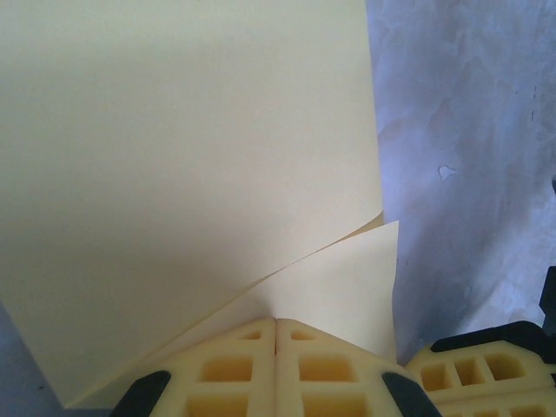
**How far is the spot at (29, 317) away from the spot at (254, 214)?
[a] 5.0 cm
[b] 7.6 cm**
[a] 5.0 cm

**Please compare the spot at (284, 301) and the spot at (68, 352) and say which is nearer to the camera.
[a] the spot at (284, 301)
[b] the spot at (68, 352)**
[b] the spot at (68, 352)

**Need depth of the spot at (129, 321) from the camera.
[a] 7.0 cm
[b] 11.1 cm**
[a] 7.0 cm

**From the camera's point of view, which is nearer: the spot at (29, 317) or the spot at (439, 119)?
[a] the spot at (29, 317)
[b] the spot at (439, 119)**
[a] the spot at (29, 317)

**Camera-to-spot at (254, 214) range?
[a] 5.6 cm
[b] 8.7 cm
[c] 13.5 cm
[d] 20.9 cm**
[b] 8.7 cm

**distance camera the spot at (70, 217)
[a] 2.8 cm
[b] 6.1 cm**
[b] 6.1 cm

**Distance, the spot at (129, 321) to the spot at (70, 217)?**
2.4 cm

